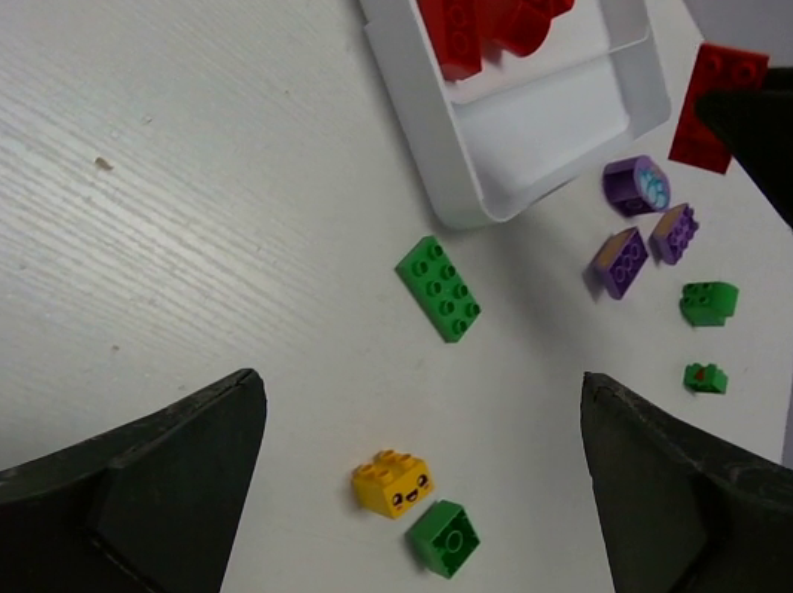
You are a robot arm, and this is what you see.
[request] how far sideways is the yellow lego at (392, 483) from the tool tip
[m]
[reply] 0.021m left
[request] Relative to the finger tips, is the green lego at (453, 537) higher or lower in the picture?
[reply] Lower
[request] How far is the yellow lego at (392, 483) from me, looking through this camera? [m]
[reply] 0.313m
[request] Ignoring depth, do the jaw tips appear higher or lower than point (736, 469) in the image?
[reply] Higher
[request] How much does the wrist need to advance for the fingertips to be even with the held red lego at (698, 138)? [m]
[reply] 0.177m
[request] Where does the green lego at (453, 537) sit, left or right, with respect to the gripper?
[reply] Right
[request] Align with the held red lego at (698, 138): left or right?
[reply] Right
